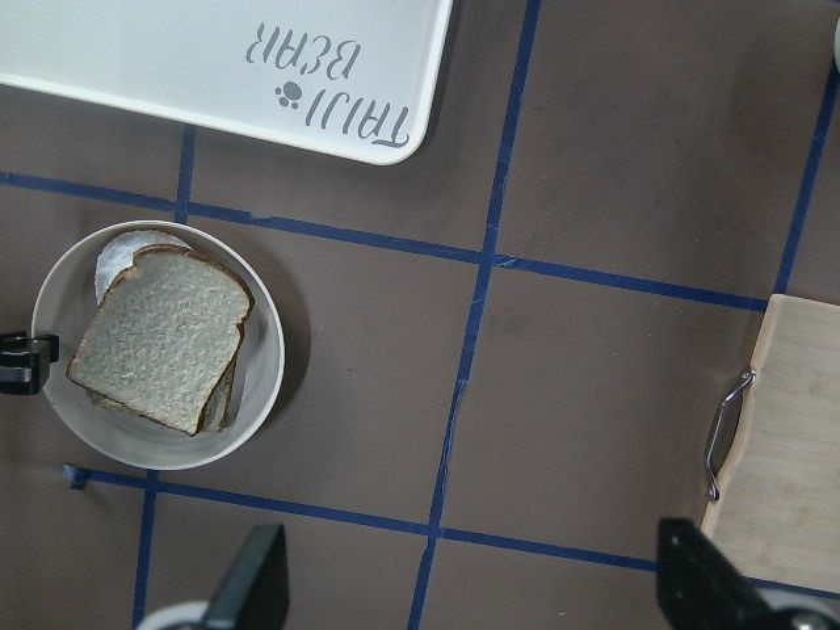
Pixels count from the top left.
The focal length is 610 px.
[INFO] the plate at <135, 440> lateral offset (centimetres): left: 25
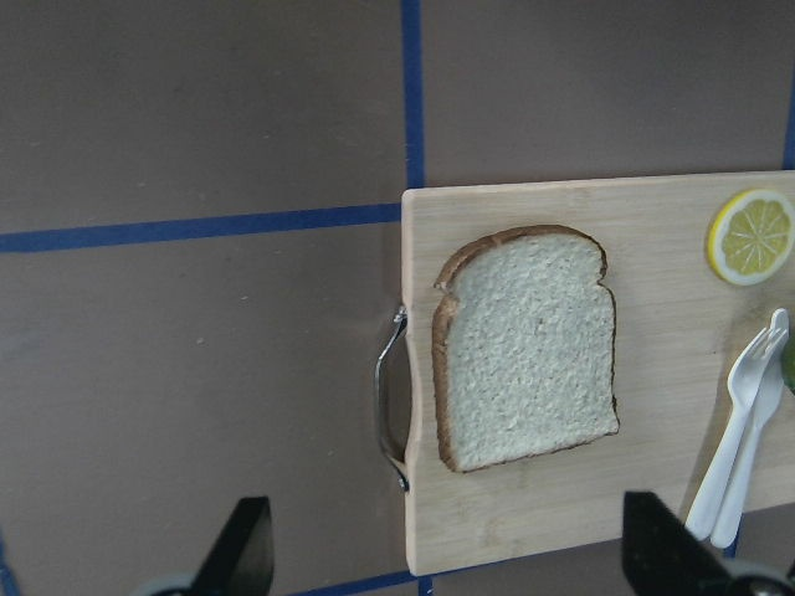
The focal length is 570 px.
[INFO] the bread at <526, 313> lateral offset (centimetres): right: 6
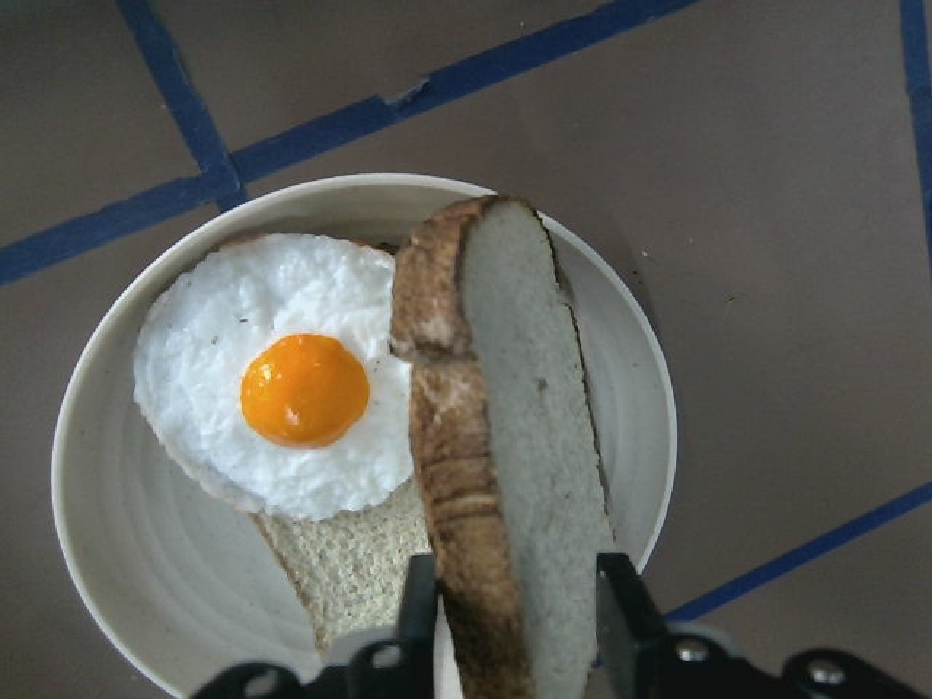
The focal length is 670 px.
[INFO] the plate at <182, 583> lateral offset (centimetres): left: 11
